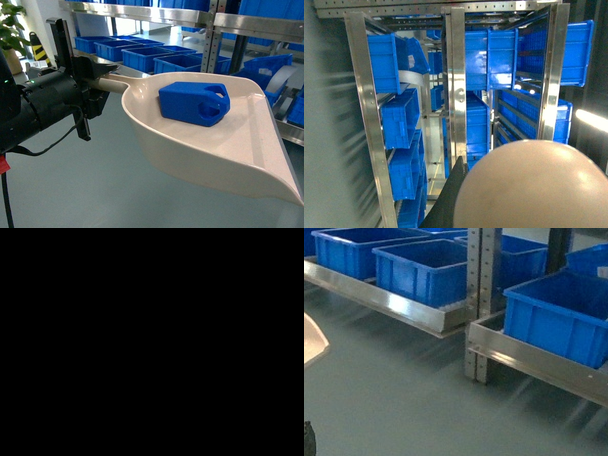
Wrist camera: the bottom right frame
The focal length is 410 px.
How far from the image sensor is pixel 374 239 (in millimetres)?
2200

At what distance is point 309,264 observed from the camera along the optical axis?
1.955 metres

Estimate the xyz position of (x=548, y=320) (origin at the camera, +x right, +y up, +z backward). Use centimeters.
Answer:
(28.3, 6.6, -126.9)

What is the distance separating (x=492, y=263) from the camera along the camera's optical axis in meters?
1.450

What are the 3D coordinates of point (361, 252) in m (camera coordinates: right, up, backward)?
(-0.408, 0.387, -1.744)

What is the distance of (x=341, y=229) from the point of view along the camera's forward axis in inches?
80.16

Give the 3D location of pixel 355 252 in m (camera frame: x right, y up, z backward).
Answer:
(-0.434, 0.388, -1.743)

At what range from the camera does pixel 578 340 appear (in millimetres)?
1229

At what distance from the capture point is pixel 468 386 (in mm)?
1725

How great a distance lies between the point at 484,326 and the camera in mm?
1468

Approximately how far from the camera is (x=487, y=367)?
1.675 m

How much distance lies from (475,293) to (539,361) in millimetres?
383

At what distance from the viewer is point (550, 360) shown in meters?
1.296
